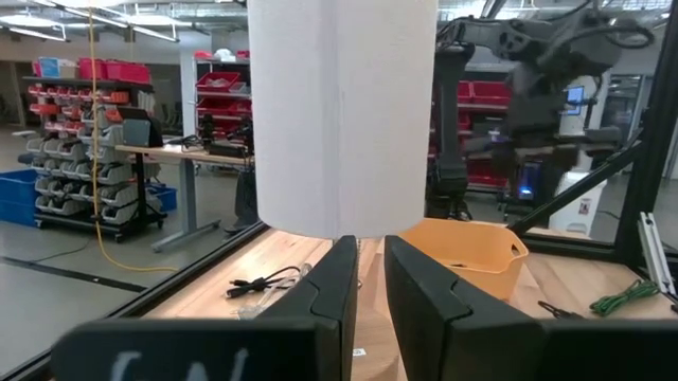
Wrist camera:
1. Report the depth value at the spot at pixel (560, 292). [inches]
About 21.6 in from the camera.
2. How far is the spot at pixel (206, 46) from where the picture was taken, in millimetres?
Close to 5015 mm.
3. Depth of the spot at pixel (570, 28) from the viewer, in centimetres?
Estimated at 41.4 cm.
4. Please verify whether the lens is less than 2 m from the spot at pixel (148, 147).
No
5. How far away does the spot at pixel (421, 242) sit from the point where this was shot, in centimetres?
Roughly 63.9 cm.
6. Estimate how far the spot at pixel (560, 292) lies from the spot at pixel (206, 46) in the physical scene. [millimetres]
Best guess: 5564 mm.
